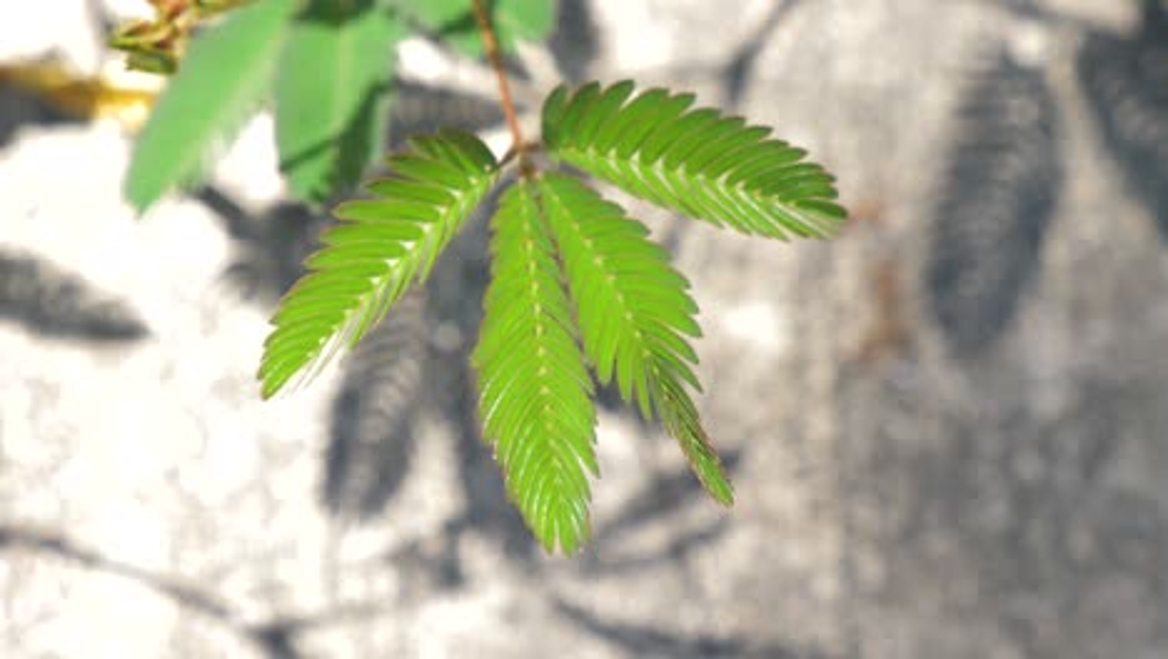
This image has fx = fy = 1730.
| the green compound leaf near (535, 378) - width | 1.3 centimeters |
| the green compound leaf near (535, 378) maximum length | 4.5 centimeters |
| viewer distance to the green compound leaf near (535, 378) | 21.5 centimeters |
